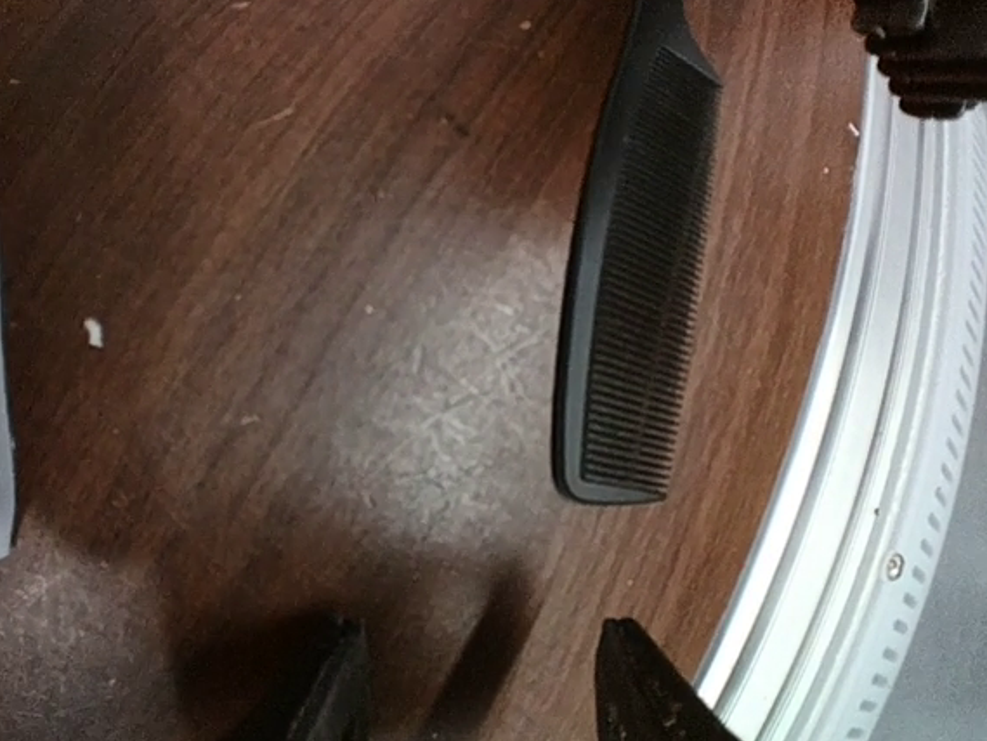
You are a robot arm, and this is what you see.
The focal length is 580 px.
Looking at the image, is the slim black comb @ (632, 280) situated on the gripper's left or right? Right
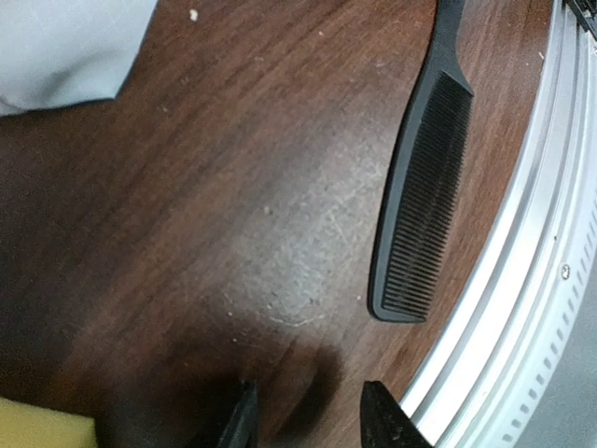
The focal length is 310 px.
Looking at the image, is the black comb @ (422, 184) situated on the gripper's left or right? Right
